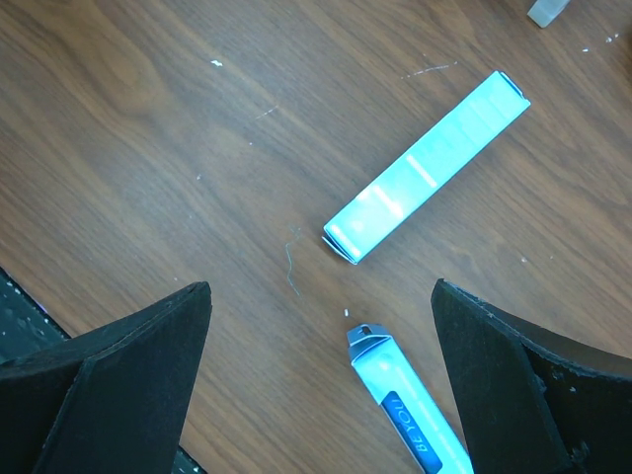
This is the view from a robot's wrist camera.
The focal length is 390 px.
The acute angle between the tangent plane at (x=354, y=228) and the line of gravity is 89 deg.
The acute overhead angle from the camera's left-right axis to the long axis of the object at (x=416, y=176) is 42 deg.
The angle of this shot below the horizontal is 88 deg.
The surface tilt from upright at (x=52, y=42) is 90 deg.
